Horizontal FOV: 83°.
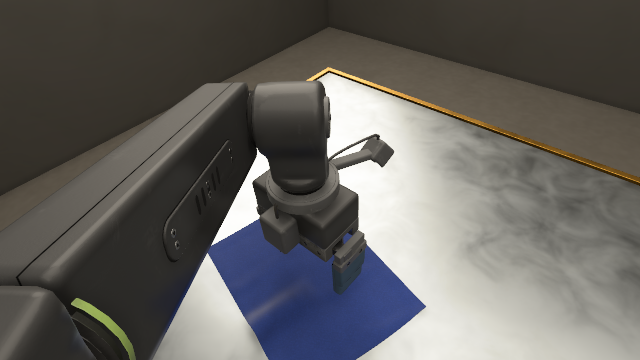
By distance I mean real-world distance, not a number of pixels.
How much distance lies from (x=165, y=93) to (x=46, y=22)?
2.172ft

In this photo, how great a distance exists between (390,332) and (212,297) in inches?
8.47

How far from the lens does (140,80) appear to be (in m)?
2.035

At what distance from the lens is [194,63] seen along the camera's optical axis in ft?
7.347

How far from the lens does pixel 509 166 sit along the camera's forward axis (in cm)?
57.6

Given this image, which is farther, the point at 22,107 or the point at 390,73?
the point at 390,73

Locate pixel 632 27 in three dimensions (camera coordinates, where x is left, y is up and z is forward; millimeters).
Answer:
(-1502, 733, 1744)

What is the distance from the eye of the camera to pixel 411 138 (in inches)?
25.29

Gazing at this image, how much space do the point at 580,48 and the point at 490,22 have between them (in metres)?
0.496

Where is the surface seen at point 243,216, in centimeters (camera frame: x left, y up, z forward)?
(11.3, -5.4, 53.5)

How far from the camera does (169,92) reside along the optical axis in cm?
219.7

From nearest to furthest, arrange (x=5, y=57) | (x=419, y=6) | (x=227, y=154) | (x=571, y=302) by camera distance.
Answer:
1. (x=227, y=154)
2. (x=571, y=302)
3. (x=5, y=57)
4. (x=419, y=6)

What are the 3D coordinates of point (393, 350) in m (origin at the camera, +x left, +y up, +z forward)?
(-0.078, -0.181, 0.386)

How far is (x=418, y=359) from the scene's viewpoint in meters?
0.378

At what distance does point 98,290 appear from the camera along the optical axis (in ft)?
0.367

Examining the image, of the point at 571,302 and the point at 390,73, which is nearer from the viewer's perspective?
the point at 571,302

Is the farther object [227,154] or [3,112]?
[3,112]

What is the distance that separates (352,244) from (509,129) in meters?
1.842

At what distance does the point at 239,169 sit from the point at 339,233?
12.7 cm

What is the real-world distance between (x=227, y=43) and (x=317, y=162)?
2311 millimetres

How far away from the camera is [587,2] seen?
1.805 metres

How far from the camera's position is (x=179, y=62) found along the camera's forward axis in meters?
2.163

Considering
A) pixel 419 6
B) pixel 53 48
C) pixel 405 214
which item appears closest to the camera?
pixel 405 214
